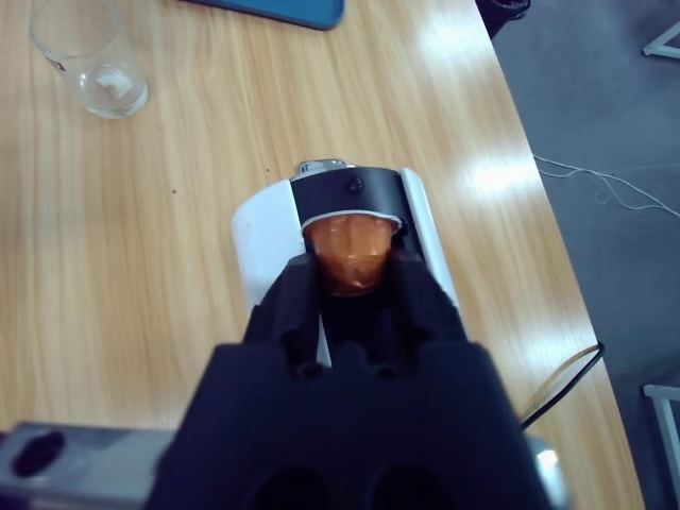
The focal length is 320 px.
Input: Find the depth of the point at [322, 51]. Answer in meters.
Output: 0.408
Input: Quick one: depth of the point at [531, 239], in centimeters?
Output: 42.7
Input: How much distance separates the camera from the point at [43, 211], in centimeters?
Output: 29.4
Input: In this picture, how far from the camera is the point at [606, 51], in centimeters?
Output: 176.7
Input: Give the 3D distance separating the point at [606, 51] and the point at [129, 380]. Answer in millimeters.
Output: 2633
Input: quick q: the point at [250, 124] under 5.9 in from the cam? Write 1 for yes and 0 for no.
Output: 0
